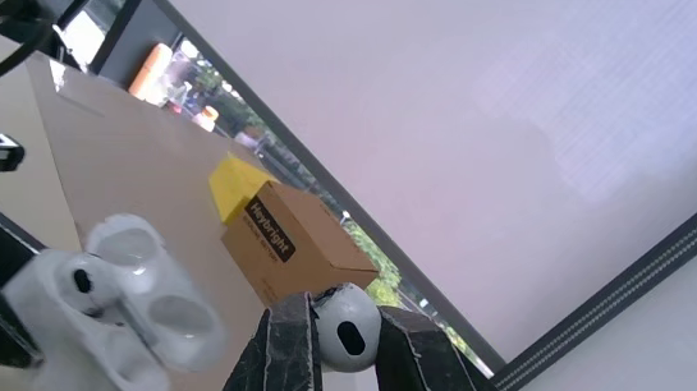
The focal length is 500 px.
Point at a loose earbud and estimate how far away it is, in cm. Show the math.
Location: (347, 327)
Endpoints: (343, 284), (355, 371)
Apparent size = sqrt((355 - 343)**2 + (371 - 284)**2) = 88 px
Physical size ~ 1.7 cm
Depth = focal length * physical size / apparent size = 500 * 1.7 / 88 = 9.7 cm
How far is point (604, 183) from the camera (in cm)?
70.8
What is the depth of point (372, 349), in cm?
9.1
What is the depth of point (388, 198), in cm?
86.4
